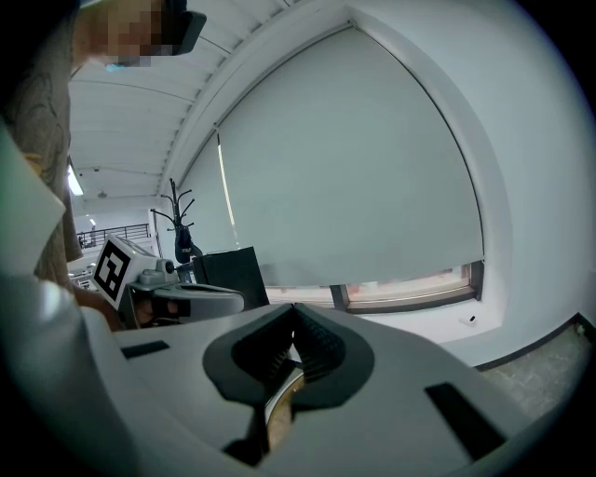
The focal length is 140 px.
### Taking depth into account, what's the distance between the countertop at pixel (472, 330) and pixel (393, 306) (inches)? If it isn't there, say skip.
skip

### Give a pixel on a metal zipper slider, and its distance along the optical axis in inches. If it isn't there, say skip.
skip

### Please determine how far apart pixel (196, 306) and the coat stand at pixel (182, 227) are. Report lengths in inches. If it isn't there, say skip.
43.4

